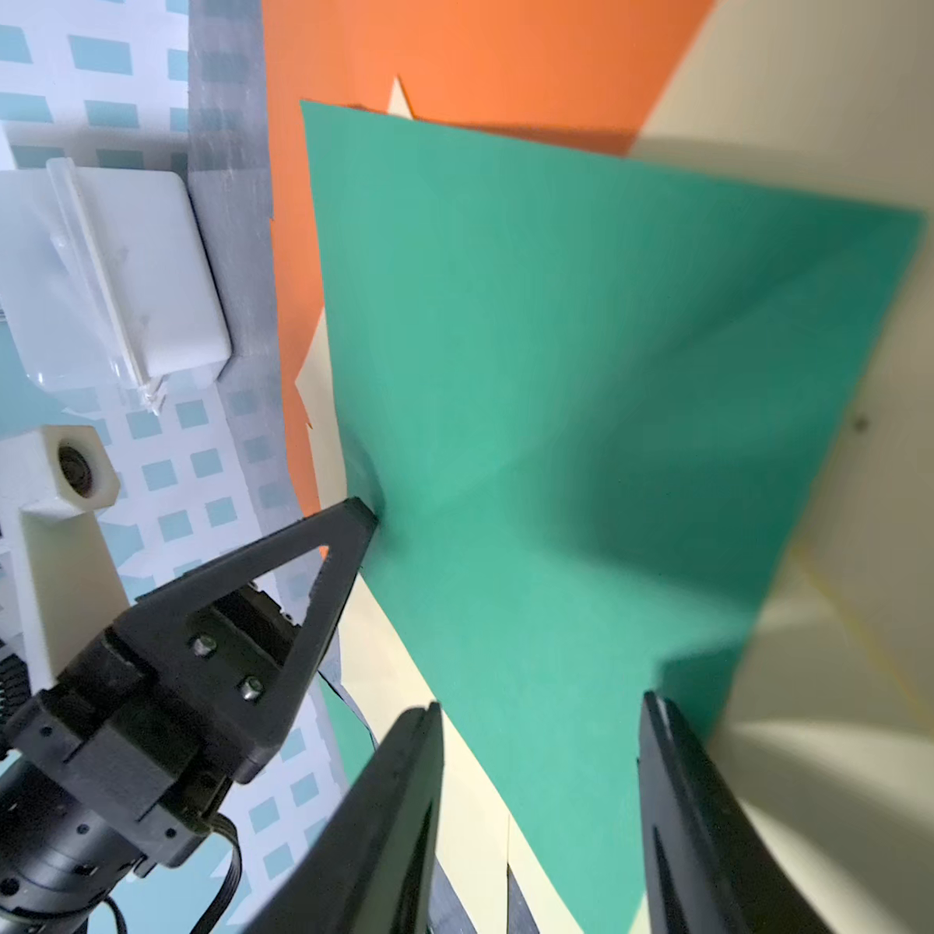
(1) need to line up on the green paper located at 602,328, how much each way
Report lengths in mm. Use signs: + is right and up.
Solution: (11, 66)
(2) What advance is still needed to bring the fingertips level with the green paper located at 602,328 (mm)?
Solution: 23
